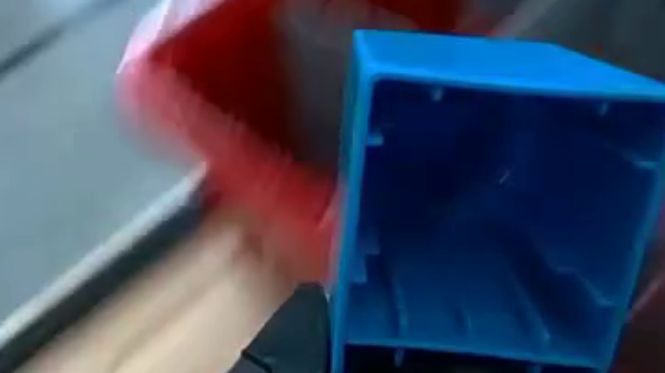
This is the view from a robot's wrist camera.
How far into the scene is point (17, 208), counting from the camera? 151.1 cm
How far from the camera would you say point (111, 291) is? 45.8 cm
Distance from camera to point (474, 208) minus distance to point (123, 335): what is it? -33.0 cm
